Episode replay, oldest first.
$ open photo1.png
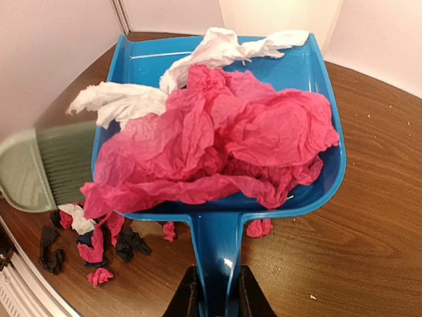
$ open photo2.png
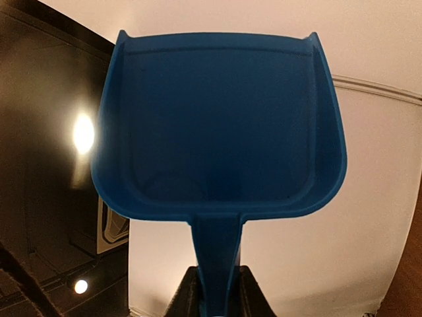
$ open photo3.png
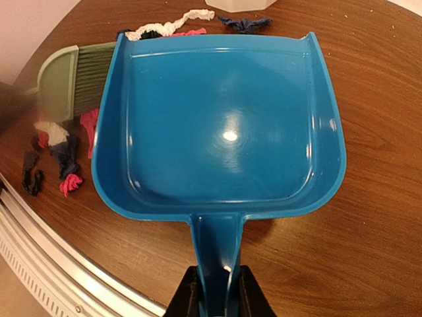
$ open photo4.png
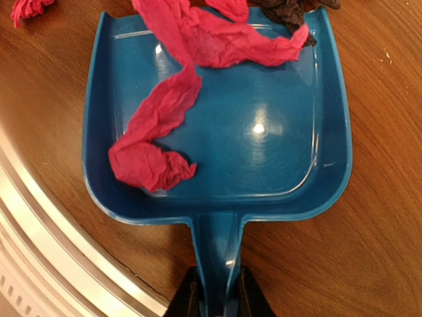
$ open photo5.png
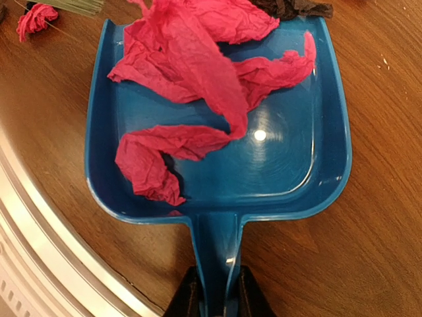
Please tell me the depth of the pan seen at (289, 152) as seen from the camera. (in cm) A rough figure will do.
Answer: 10 centimetres or so.
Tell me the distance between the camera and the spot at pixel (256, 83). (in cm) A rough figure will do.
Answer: Maybe 10 centimetres.
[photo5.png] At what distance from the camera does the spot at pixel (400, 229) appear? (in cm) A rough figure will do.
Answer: About 10 centimetres.
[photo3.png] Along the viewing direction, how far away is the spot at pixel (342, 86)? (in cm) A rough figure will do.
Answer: Roughly 27 centimetres.
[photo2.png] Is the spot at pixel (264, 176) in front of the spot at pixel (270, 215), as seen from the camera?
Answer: no
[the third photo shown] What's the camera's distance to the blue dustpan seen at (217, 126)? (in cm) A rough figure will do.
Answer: I'd say 11 centimetres.
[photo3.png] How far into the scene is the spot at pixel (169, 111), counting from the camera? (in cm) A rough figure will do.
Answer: Approximately 12 centimetres.
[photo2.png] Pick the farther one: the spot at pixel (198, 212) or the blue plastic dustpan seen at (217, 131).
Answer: The blue plastic dustpan seen at (217, 131) is deeper.
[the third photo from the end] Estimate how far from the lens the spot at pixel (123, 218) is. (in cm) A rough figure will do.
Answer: Depth: 26 centimetres.
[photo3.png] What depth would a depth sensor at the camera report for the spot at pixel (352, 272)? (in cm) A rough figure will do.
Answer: I'd estimate 19 centimetres.
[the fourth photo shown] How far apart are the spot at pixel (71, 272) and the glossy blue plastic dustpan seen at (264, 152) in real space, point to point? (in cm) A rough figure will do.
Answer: 14 centimetres or so.
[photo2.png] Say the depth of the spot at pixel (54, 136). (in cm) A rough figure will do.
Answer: Looks like 98 centimetres.
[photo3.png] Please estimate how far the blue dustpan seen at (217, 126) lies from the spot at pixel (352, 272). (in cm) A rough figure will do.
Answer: 22 centimetres or so.
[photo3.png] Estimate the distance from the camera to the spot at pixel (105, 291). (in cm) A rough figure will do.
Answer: Approximately 22 centimetres.
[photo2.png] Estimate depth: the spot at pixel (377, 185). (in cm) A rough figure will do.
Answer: About 53 centimetres.
